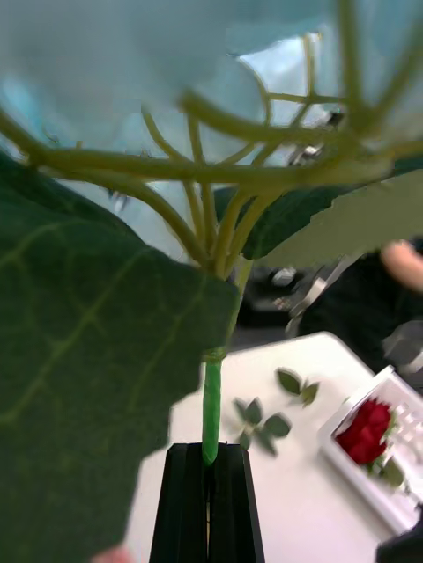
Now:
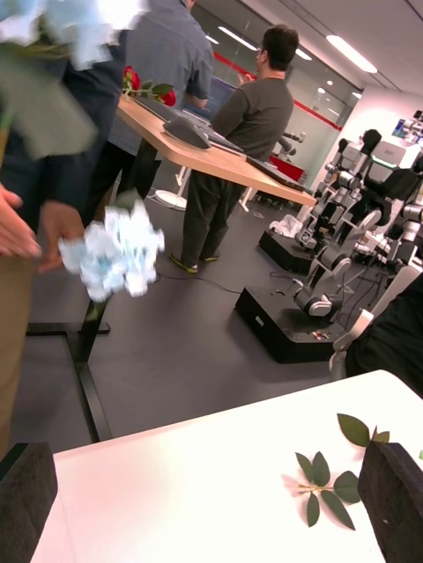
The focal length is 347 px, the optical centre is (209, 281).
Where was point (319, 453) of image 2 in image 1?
[256, 398]
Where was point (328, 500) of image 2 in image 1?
[259, 435]
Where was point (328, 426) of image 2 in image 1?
[267, 378]
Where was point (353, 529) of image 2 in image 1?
[277, 455]
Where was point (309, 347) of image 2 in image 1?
[271, 314]
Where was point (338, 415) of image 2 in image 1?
[279, 369]
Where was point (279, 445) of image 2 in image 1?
[222, 393]
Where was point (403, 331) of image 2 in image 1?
[349, 299]
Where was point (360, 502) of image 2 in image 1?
[286, 436]
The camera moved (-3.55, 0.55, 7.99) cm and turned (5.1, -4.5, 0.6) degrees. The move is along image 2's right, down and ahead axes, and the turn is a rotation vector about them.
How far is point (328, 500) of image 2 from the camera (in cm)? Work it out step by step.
In image 1: (259, 435)
Lens distortion: too large to triangulate
Depth ≈ 50.3 cm
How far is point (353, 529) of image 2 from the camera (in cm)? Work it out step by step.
In image 1: (277, 455)
Lens distortion: too large to triangulate
Depth ≈ 48.3 cm
